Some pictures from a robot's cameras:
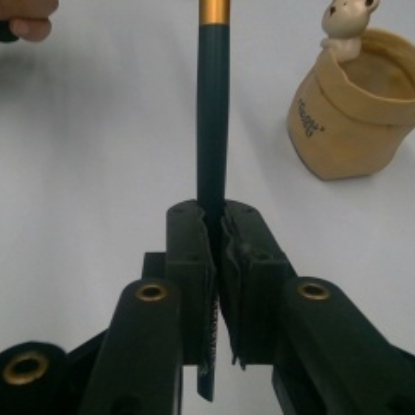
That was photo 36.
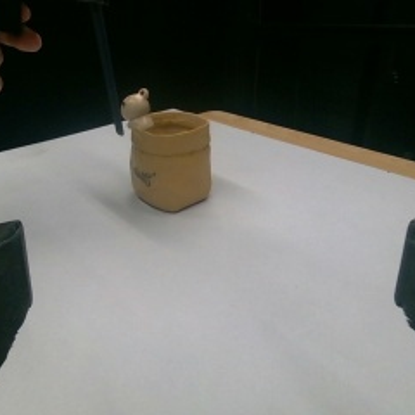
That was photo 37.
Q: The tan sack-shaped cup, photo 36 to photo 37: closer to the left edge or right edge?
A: Left edge.
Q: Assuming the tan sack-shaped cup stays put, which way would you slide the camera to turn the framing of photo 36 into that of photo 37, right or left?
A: Right.
